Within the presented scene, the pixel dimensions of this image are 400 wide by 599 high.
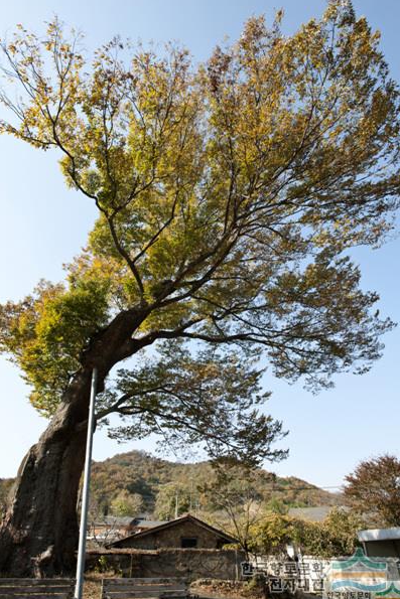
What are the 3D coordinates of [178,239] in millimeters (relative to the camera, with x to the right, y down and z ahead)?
(-575, -1642, 10997)

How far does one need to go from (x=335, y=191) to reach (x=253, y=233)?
2607 millimetres

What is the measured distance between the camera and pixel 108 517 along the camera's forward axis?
50505 millimetres

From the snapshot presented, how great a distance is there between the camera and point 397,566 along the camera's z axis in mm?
10412

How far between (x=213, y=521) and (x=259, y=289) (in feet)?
65.7

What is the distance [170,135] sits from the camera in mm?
9788

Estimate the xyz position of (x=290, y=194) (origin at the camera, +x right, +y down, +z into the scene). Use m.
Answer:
(2.21, -2.56, 9.90)

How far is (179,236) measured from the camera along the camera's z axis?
435 inches

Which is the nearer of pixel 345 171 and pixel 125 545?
pixel 345 171

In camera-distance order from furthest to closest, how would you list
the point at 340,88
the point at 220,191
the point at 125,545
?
the point at 125,545 > the point at 220,191 > the point at 340,88

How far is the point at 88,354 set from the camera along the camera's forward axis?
1112cm

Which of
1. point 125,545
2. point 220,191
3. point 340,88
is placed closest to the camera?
point 340,88

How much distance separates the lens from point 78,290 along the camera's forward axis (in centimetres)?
1077

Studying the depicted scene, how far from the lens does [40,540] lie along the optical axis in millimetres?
9320

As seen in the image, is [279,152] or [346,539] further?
[346,539]

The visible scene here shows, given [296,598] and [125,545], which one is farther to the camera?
[125,545]

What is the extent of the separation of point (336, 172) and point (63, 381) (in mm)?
9512

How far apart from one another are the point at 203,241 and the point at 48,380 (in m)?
6.08

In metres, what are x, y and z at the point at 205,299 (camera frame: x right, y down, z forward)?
(0.15, 0.00, 12.21)

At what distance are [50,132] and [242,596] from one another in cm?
1321

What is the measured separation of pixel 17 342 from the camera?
12.0m

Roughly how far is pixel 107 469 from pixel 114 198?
218 ft

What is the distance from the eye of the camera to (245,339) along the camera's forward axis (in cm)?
1286
